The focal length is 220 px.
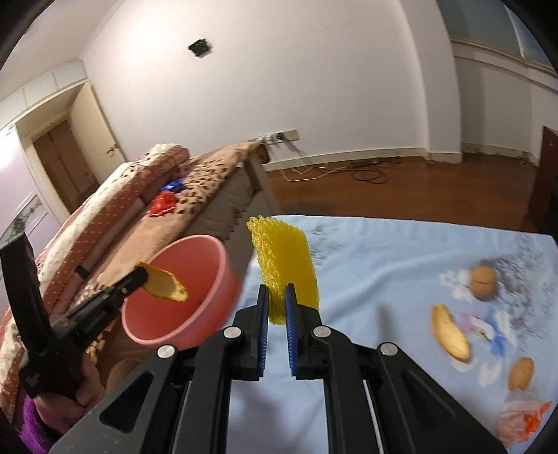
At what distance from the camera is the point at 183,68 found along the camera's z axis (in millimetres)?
1336

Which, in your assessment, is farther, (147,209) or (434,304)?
(147,209)

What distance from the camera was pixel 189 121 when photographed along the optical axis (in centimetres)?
170.7

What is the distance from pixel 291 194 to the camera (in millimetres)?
1478

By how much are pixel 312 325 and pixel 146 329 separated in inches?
14.32

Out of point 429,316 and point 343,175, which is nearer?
point 429,316

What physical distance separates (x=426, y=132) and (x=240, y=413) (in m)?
1.71

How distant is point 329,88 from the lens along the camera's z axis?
1257 mm

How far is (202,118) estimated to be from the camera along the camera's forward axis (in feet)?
5.44

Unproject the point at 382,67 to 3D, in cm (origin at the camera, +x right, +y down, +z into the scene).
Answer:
(68.7, -107.6, 102.6)

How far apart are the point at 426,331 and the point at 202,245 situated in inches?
14.72

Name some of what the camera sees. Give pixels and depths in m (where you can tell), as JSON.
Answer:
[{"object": "tabletop", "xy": [377, 266], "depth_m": 0.251}, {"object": "yellow foam net", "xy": [284, 259]}, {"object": "crumpled wrapper", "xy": [517, 418]}]

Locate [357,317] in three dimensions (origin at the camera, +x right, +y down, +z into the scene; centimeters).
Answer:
(8.8, 10.0, 21.5)

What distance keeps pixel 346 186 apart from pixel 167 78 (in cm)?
181.1

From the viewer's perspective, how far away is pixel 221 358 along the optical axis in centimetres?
6.0

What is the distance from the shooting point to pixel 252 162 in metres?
0.91

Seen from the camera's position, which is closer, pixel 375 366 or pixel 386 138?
pixel 375 366

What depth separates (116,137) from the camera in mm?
2003
